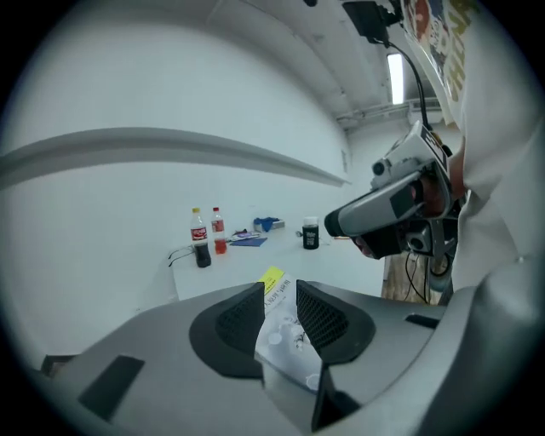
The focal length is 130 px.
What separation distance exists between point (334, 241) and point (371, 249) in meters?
0.616

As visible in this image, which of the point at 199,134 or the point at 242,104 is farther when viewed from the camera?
the point at 242,104

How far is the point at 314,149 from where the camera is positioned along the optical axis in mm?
1690

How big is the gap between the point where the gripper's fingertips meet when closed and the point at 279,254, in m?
0.496

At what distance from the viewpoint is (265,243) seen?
0.768 metres

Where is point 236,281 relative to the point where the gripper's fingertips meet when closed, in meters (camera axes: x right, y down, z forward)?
(-0.136, 0.152, 0.271)

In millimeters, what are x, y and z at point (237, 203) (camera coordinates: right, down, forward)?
(-330, -117, 1059)

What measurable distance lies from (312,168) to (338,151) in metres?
1.297

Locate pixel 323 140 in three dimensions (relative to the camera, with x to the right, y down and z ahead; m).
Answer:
(0.792, -1.300, 1.919)

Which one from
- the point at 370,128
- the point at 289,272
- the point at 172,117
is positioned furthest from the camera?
the point at 370,128

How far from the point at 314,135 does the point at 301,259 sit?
6.255ft

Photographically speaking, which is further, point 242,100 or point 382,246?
point 242,100

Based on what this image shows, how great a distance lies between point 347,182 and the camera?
116.96 inches

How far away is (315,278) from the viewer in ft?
1.210

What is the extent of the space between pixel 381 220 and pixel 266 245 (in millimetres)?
684

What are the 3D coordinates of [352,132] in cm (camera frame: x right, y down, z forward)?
(215.0, -239.7, 291.0)

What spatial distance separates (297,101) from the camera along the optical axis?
1.425m

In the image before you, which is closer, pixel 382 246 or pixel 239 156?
pixel 382 246

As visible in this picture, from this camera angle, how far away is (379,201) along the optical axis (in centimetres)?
8.6

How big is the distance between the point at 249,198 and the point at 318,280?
94.4 cm

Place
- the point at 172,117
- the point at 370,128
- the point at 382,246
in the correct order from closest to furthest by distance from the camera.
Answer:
the point at 382,246 → the point at 172,117 → the point at 370,128

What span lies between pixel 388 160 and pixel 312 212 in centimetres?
186.7

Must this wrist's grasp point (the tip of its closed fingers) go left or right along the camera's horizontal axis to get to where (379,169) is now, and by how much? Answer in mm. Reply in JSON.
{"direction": "right", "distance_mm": 130}

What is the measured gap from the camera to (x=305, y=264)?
0.469 metres

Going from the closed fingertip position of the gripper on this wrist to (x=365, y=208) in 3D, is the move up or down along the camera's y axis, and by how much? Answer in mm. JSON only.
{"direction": "up", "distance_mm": 61}

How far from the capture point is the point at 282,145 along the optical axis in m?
1.222

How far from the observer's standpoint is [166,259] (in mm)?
674
